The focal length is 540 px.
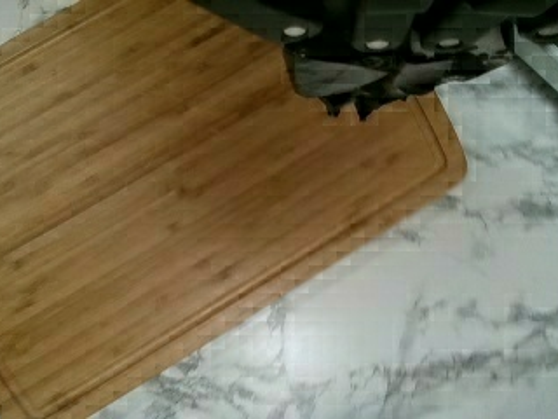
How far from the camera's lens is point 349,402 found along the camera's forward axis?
407 mm

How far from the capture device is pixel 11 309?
398 millimetres

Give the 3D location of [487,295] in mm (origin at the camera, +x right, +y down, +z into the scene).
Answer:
(162, 67, 430)

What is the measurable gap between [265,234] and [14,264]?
193 millimetres

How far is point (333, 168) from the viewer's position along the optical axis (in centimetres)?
42.9

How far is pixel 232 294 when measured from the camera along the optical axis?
0.408 metres

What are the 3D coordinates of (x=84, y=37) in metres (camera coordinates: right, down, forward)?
(-0.162, -0.143, 0.442)

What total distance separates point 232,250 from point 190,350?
80 millimetres

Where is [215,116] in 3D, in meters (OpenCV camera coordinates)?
(-0.052, -0.076, 0.433)

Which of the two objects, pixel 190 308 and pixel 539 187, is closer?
pixel 190 308

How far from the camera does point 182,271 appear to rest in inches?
16.07

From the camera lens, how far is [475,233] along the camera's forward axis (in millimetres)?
439

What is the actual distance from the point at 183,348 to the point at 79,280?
0.095 meters

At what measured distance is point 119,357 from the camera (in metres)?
0.395

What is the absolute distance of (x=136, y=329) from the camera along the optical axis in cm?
39.9

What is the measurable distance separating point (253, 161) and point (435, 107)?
0.502ft

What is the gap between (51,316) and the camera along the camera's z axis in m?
0.398

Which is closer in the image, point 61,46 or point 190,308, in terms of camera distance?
point 190,308

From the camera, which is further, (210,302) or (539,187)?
(539,187)

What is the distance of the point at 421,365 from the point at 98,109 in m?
0.323

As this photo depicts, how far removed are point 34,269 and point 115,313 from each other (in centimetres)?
7.2
